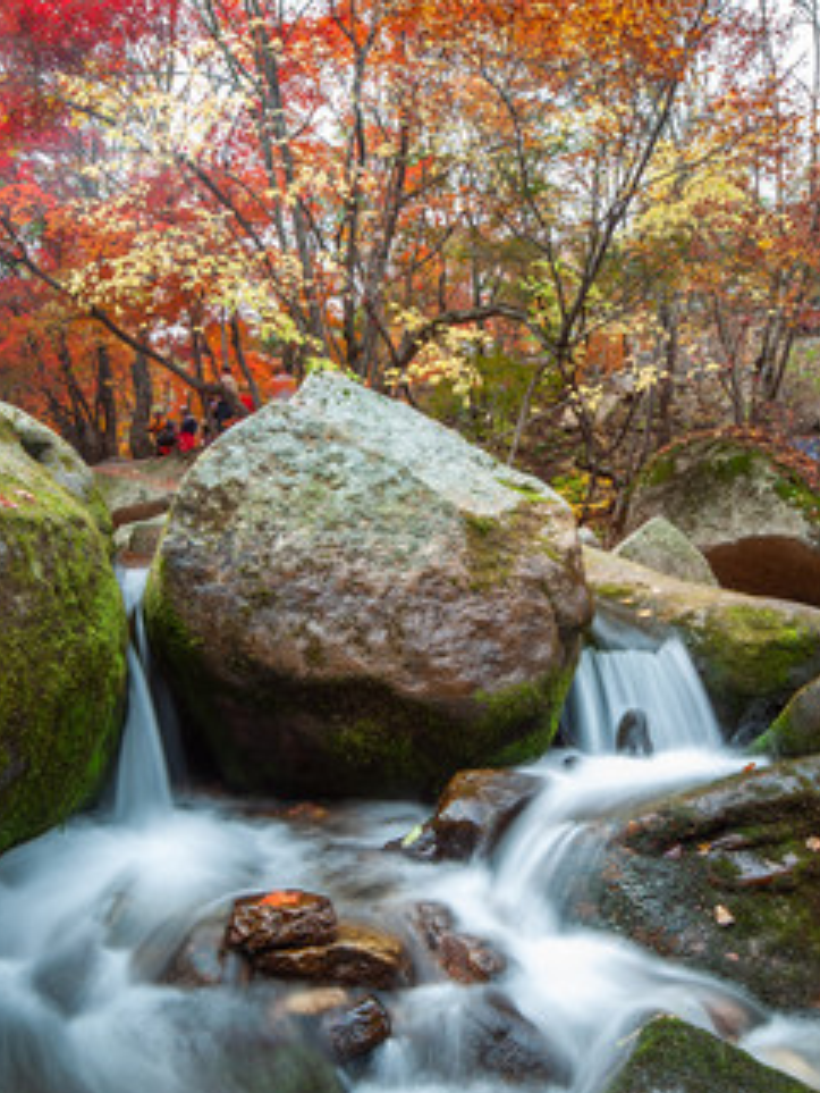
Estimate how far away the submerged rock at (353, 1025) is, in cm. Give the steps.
Endpoints: (327, 1046), (390, 1015)
Actual size ≈ 26.3 cm
Size in the image = √((390 - 327)² + (1046 - 1015)²) = 70 px
Focal length ≈ 790 px
Distance from the camera = focal length · actual size / size in the image = 790 · 26.3 / 70 = 296.8 cm
